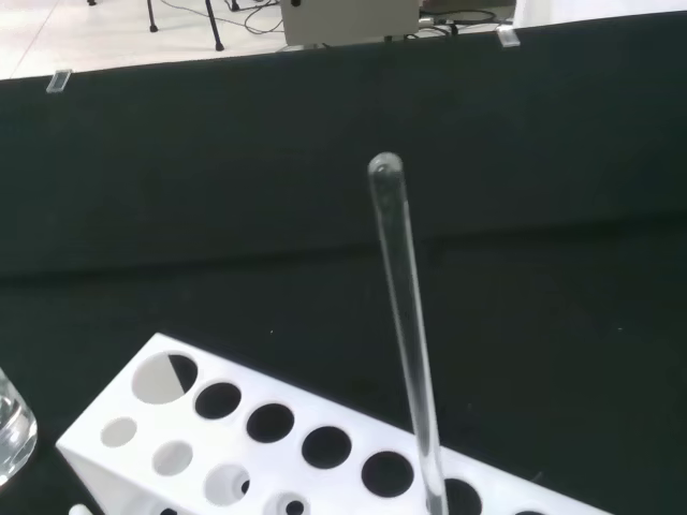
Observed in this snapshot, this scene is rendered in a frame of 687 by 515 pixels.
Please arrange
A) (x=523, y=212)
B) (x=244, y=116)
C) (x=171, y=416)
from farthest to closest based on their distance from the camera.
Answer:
(x=244, y=116) > (x=523, y=212) > (x=171, y=416)

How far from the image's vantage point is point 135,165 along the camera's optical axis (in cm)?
60.3

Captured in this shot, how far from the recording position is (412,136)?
23.74 inches

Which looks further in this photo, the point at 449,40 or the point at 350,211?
the point at 449,40

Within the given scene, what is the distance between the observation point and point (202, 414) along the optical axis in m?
0.302

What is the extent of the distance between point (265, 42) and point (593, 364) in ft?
7.470

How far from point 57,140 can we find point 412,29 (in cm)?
174.4

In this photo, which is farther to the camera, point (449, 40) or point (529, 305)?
point (449, 40)

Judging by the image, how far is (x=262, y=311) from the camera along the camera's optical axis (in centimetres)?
45.7

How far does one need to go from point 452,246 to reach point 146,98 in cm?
38.8

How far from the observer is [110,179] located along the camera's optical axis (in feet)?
1.935

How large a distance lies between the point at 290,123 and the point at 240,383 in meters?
0.380

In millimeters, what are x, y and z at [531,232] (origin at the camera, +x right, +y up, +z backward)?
(140, 20, -496)

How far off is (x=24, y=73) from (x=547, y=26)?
221.6 cm

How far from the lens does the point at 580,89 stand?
2.102 ft

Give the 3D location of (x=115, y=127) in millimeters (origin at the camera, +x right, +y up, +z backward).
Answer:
(-229, 131, -655)

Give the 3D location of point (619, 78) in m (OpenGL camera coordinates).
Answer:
(0.268, 0.177, -0.649)

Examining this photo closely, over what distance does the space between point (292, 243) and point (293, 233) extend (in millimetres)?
11

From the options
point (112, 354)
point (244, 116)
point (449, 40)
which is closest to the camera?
point (112, 354)

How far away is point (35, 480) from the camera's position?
0.376 meters

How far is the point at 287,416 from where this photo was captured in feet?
0.989

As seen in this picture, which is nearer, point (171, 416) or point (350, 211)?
point (171, 416)

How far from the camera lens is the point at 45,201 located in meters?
0.572
